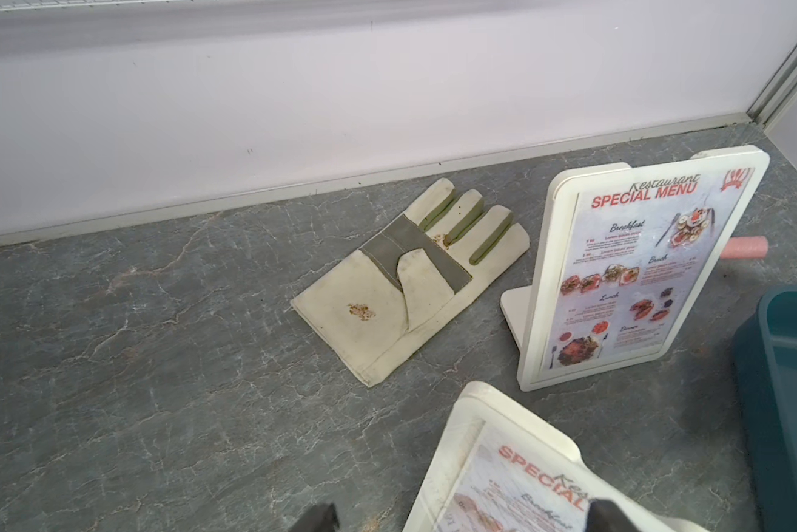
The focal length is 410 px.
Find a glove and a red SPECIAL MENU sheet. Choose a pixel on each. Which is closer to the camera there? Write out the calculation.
Glove: at (401, 286), depth ≈ 45.6 cm
Red SPECIAL MENU sheet: at (648, 228), depth ≈ 30.9 cm
Comparison: 30.9 < 45.6
Answer: red SPECIAL MENU sheet
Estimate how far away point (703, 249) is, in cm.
34.2
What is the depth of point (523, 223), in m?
0.52
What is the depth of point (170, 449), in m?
0.36
